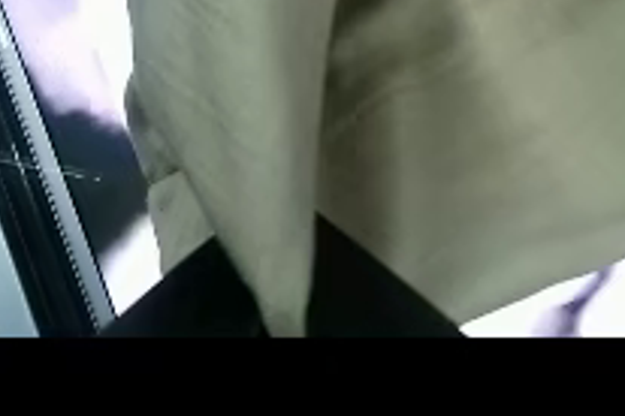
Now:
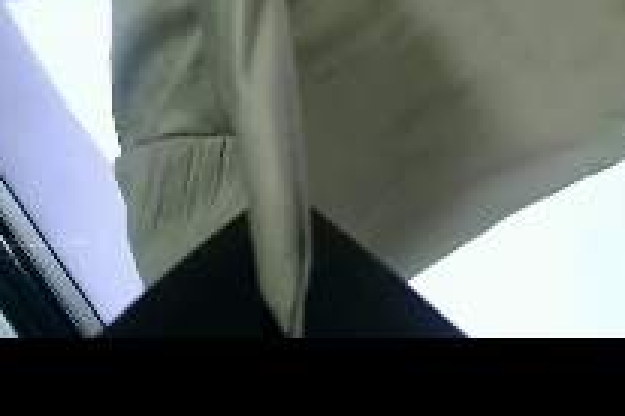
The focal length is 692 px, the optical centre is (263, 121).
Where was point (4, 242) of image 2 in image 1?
[20, 159]
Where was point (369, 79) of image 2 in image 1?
[434, 96]
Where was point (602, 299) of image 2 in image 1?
out of view
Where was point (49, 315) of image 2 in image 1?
[47, 242]
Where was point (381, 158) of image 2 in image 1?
[424, 178]
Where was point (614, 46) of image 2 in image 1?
out of view
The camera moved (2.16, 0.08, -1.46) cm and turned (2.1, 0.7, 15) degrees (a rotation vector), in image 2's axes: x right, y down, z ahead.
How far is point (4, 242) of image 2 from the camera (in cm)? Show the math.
In image 1: (20, 159)
Lens distortion: small
Without the rotation = (20, 159) rotated by (-2.1, -0.7, -15) degrees = (31, 248)
Disparity in x = 31 − 4 = 27 px
Pixels from centre = 31 − 263 = -232 px
Depth = (focal length × move right − pixels from centre × move ahead) ÷ disparity = (692 × 2.16 − (-232) × (-1.46)) ÷ 27 = (1494.72 − 338.72) ÷ 27 = 1156 ÷ 27 = 42.8 cm
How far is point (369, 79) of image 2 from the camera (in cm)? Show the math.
In image 1: (434, 96)
Lens distortion: small
Without the rotation = (434, 96) rotated by (-2.1, -0.7, -15) degrees = (416, 79)
Disparity in x = 416 − 369 = 47 px
Pixels from centre = 416 − 263 = 153 px
Depth = (focal length × move right − pixels from centre × move ahead) ÷ disparity = (692 × 2.16 − 153 × (-1.46)) ÷ 47 = (1494.72 − (-223.38)) ÷ 47 = 1718.1 ÷ 47 = 36.6 cm
